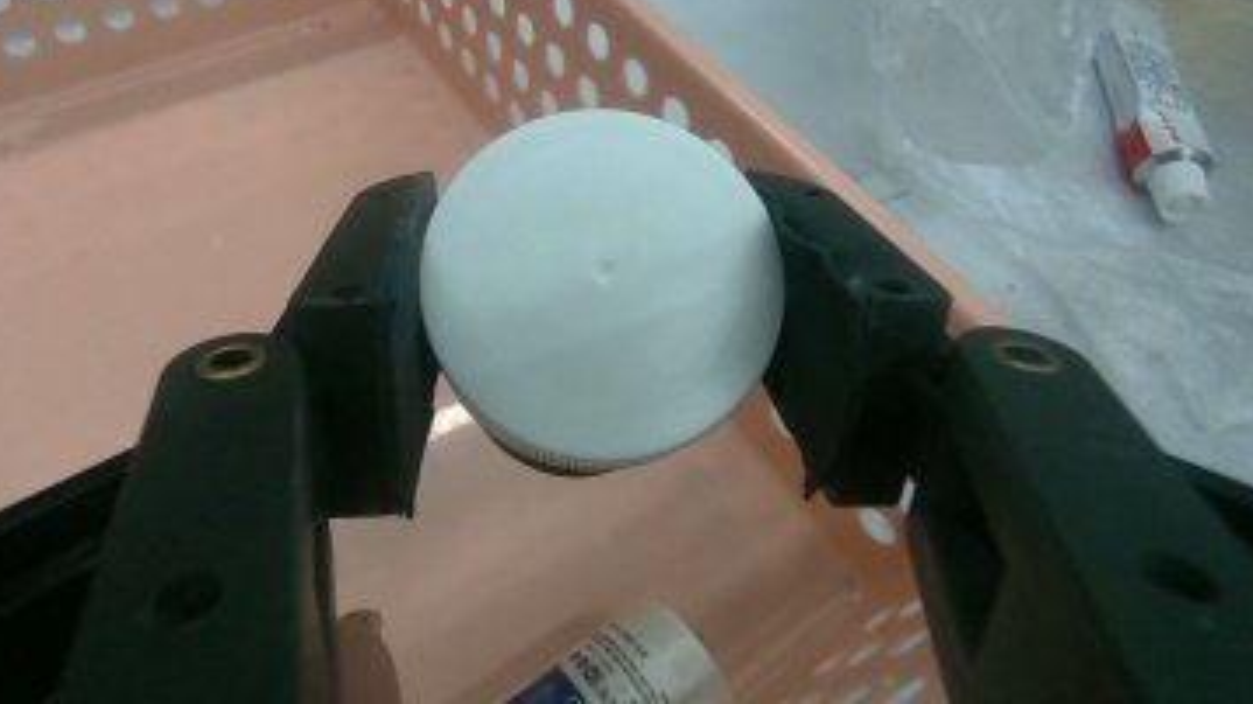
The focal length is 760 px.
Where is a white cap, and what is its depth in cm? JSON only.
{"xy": [603, 295], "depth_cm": 7.7}
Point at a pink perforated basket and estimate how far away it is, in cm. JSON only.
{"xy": [113, 103], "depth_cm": 25.2}
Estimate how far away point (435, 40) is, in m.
0.262
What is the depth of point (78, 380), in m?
0.196
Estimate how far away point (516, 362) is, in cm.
7.6
